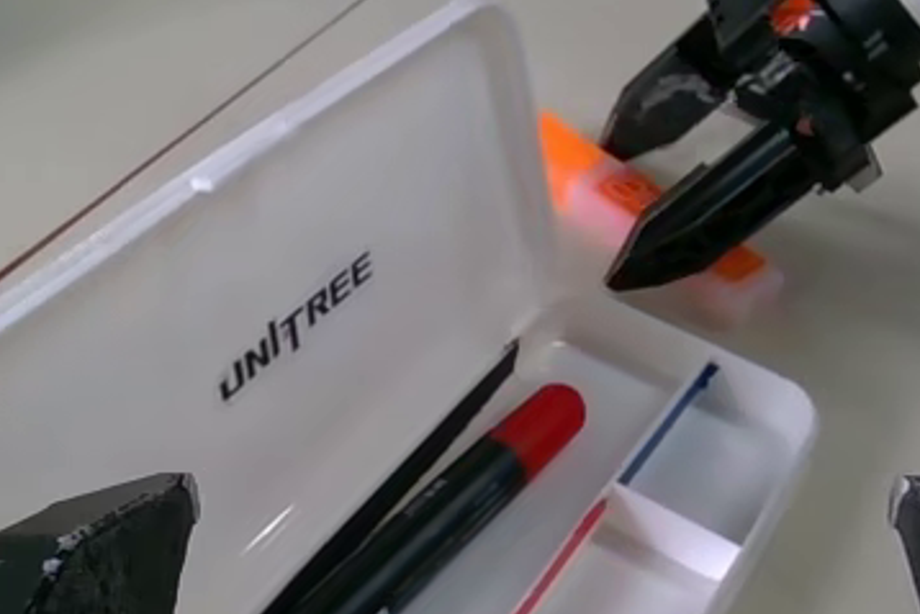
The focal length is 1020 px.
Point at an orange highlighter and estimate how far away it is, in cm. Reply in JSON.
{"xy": [600, 199], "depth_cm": 34.0}
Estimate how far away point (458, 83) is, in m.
0.256
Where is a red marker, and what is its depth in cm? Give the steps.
Position in the image: (350, 610)
Endpoints: (378, 530), (431, 582)
Apparent size = √((431 − 378)² + (582 − 530)²) = 74 px
Real size ≈ 1.8 cm
Depth = focal length × real size / apparent size = 1020 × 1.8 / 74 = 24.8 cm
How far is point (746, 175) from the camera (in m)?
0.296
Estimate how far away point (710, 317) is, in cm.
32.4
